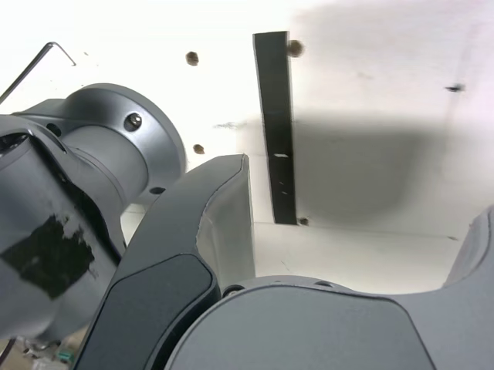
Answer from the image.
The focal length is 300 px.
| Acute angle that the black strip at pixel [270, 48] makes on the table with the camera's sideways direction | 82 deg |
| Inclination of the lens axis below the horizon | 50 deg |
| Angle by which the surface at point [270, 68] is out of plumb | 90 deg |
